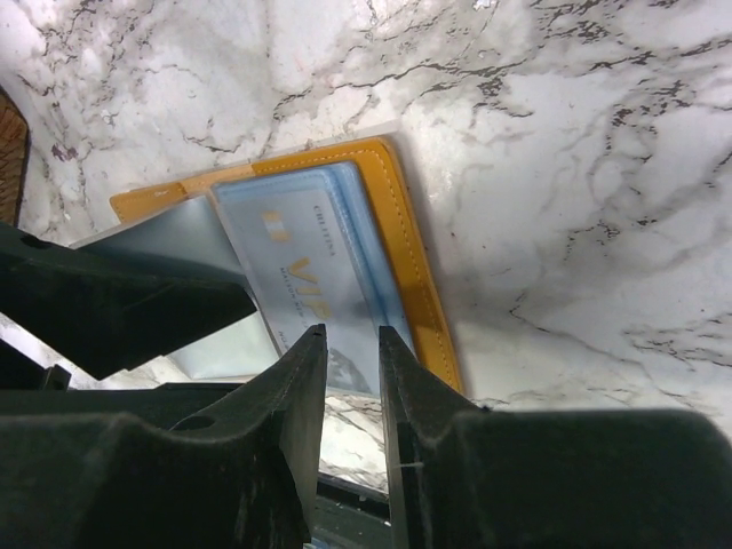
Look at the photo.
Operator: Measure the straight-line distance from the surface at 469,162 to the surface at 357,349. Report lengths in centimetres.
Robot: 8.3 centimeters
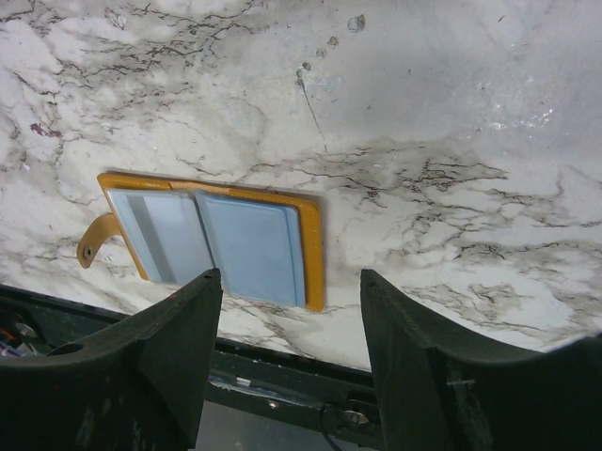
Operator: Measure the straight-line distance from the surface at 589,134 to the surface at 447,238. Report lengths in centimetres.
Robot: 8.3 centimeters
